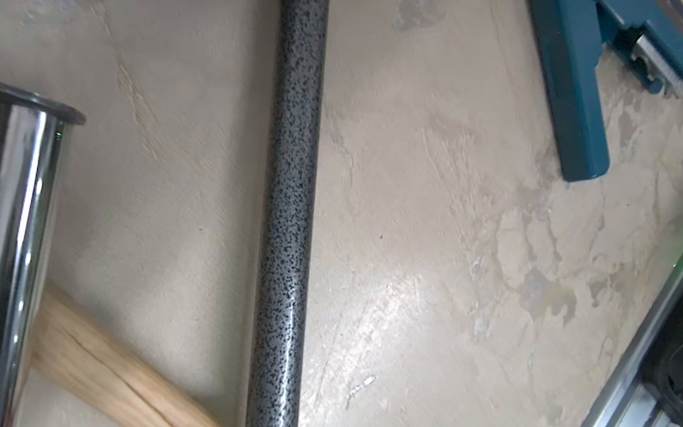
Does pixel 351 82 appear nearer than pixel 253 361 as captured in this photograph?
No

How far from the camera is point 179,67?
0.655 feet

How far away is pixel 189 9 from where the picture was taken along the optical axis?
20.4 cm

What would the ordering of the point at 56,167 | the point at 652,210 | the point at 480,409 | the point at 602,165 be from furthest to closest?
the point at 652,210
the point at 602,165
the point at 480,409
the point at 56,167

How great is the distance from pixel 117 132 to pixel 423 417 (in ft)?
0.669

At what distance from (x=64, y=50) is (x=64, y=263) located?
8.2 centimetres

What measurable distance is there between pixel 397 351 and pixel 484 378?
0.061 m

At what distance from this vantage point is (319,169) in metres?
0.221

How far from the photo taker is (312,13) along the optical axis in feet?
0.648

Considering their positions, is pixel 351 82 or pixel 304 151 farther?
pixel 351 82

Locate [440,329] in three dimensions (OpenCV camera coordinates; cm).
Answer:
(5.5, 6.2, 24.1)

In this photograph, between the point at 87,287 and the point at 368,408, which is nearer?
the point at 87,287

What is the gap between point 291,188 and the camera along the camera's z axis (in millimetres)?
188

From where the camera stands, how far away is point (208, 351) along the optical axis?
0.193m

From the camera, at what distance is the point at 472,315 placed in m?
0.250

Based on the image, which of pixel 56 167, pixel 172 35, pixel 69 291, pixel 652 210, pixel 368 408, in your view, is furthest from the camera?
pixel 652 210

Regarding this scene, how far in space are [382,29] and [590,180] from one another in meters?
0.166

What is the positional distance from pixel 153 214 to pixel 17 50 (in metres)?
0.078

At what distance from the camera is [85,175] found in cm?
18.1

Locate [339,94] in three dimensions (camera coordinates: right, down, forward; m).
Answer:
(-0.002, -0.055, 0.228)

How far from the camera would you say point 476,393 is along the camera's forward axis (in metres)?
0.247

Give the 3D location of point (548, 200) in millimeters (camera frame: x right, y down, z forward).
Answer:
(128, -6, 278)

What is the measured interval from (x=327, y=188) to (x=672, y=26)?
0.244 m
